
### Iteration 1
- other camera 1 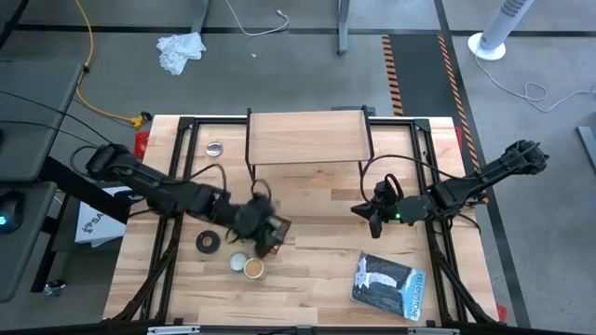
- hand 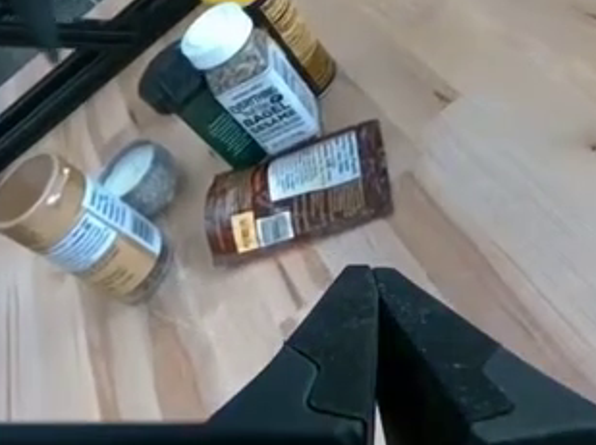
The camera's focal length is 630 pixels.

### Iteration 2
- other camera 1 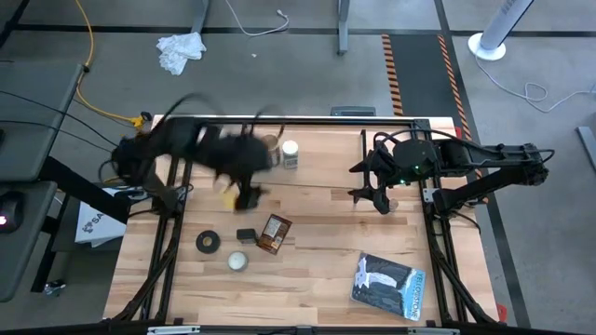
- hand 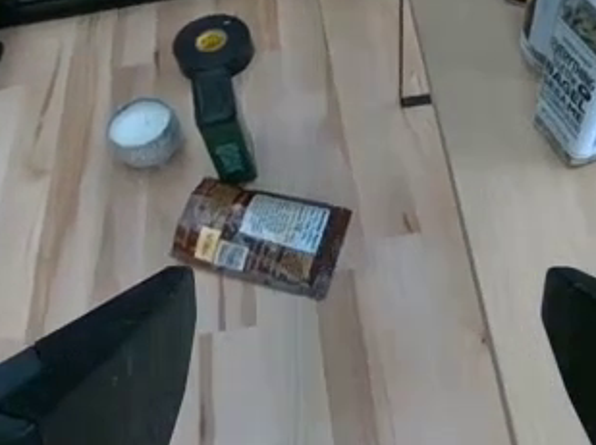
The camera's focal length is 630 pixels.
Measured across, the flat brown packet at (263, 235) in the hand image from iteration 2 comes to 0.072 m.
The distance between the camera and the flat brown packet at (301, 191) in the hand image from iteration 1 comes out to 0.402 m.
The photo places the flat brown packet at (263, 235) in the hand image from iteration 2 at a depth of 0.479 m.
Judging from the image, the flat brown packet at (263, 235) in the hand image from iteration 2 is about 0.125 m long.
